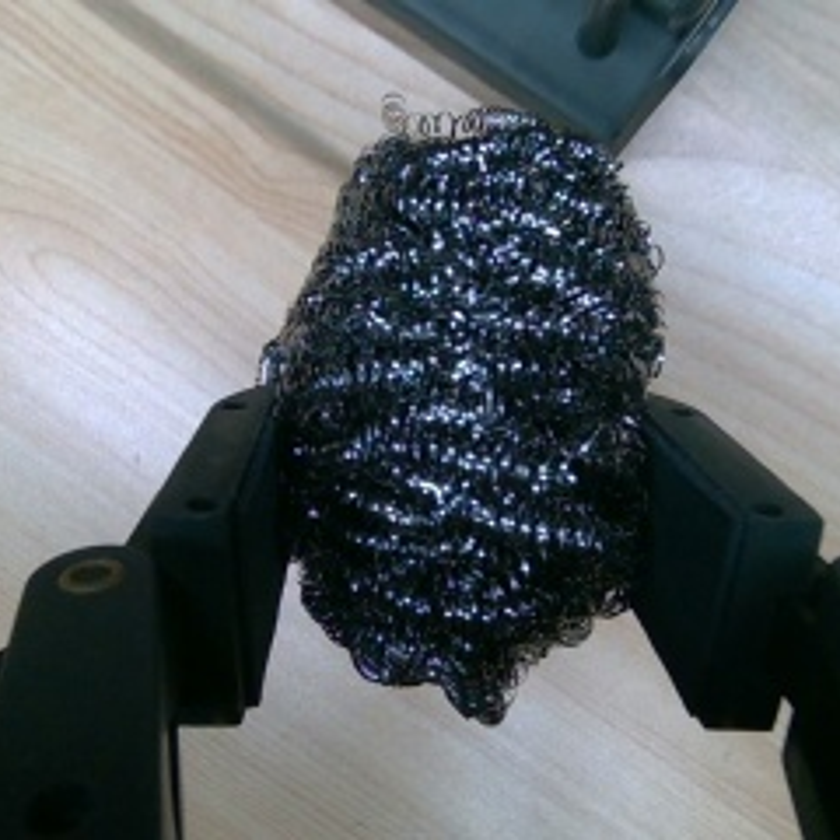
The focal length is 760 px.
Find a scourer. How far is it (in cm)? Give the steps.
Position in the image: (463, 358)
Opposite edges: (431, 679), (484, 114)
Apparent span = sqrt((484 - 431)**2 + (679 - 114)**2) = 567 px
Actual span ~ 5.6 cm
Depth = focal length * actual span / apparent span = 760 * 5.6 / 567 = 7.5 cm
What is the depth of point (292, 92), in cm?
20.8
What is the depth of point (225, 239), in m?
0.21
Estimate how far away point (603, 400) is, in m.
0.07
